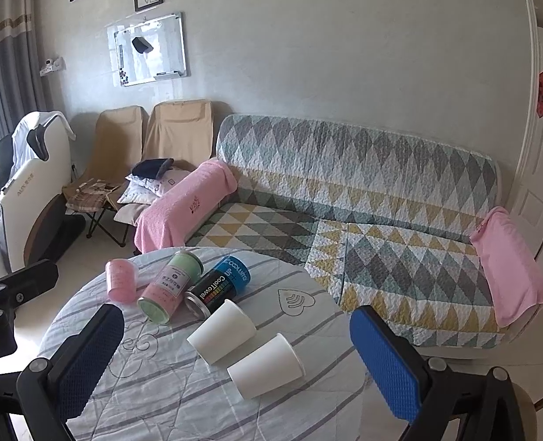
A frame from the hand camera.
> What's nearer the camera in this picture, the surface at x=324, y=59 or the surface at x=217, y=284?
The surface at x=217, y=284.
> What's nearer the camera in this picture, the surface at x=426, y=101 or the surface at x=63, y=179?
The surface at x=426, y=101.
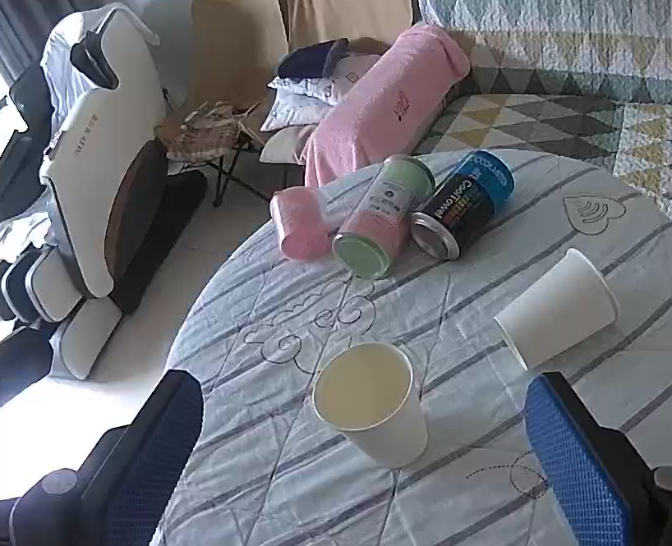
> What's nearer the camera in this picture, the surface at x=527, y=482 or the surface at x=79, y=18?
The surface at x=527, y=482.
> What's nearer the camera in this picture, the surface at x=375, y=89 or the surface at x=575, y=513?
The surface at x=575, y=513.
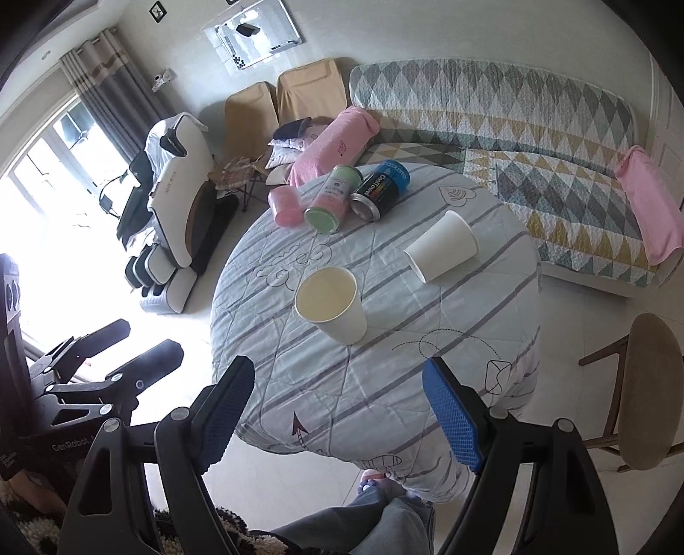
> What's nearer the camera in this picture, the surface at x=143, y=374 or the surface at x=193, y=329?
The surface at x=143, y=374.
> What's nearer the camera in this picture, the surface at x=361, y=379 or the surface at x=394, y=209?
The surface at x=361, y=379.
